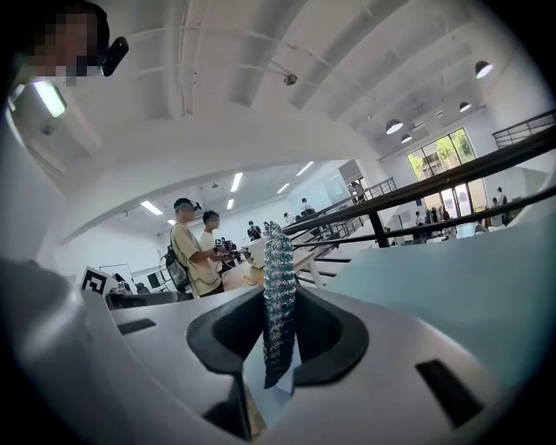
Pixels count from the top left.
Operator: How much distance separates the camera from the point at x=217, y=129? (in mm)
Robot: 1897 millimetres
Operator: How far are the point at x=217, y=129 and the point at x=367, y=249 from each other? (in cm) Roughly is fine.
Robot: 269 centimetres
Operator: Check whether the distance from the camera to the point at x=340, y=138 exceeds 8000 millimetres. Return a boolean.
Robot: False
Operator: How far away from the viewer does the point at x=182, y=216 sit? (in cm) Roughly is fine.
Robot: 113 centimetres
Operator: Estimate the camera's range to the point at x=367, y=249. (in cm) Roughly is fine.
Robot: 69 centimetres
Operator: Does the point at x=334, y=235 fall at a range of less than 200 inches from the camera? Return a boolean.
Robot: True
